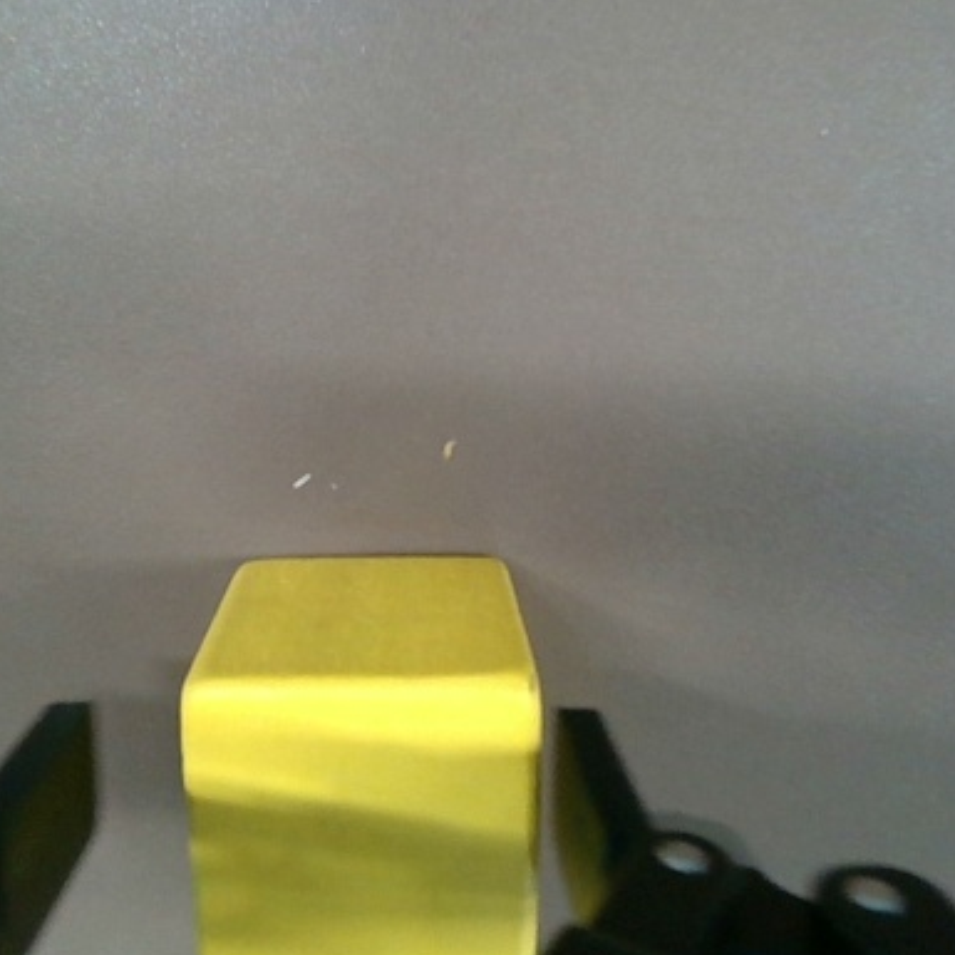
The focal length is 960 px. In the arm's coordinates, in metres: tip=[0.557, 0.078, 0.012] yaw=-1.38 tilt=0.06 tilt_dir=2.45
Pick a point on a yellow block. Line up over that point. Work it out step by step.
Yellow block: pixel (363, 752)
Going straight down, the gripper lands at: (332, 747)
Error right in the picture ~ 0.008 m
Error up in the picture ~ 0.020 m
Picture right, in the arm's axes = (cos(yaw), sin(yaw)) = (cos(-1.38), sin(-1.38)) = (0.190, -0.982)
Picture up, in the arm's axes = (-sin(yaw), cos(yaw)) = (0.982, 0.190)
Move = error right * picture right + error up * picture up = 0.008 * (0.190, -0.982) + 0.020 * (0.982, 0.190) = (0.021, -0.004) m
Goal = tip + move = (0.557, 0.078) + (0.021, -0.004) = (0.578, 0.074) m
Distance to move = sqrt(0.021**2 + (-0.004)**2) = 0.021 m
Lined up before moving (within 0.02 m)? 0.021 >= 0.02, so no
